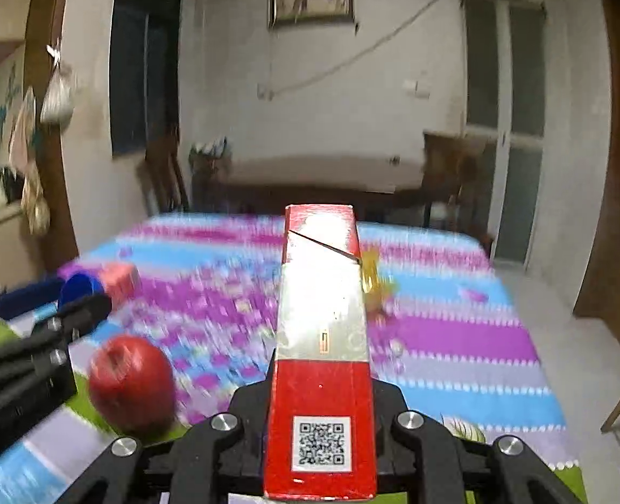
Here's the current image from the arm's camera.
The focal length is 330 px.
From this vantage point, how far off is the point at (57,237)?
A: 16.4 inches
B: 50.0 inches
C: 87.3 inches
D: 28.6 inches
B
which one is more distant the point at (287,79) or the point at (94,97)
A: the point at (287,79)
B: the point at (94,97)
A
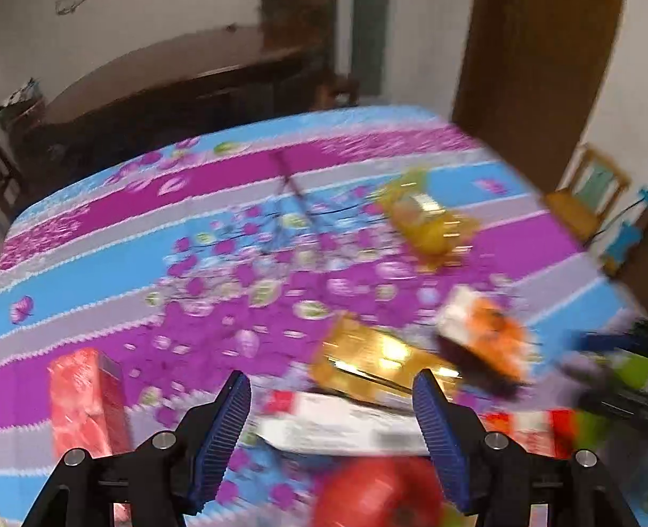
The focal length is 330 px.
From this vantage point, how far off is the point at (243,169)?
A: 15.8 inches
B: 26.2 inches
A
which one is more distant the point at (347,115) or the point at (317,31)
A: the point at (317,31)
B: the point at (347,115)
A
